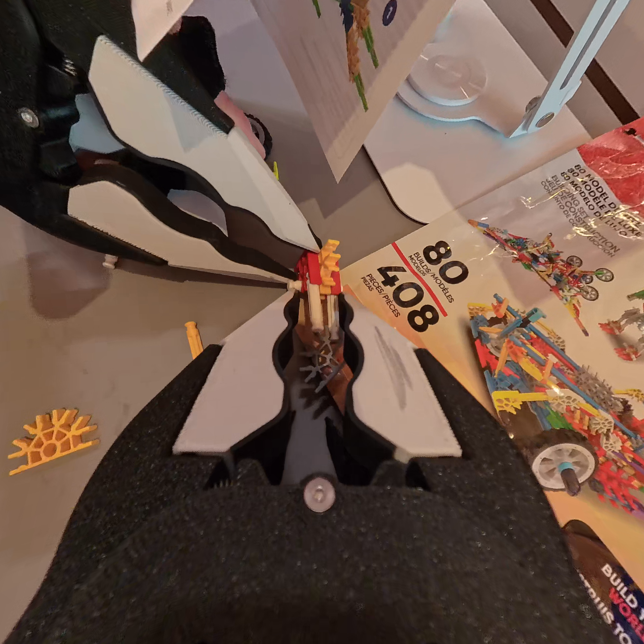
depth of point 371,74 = 11.2 cm
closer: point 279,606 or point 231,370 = Point 279,606
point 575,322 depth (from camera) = 16.5 cm
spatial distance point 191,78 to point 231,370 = 9.7 cm
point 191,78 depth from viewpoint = 9.0 cm
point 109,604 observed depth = 3.9 cm
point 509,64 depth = 22.2 cm
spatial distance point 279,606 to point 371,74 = 16.3 cm
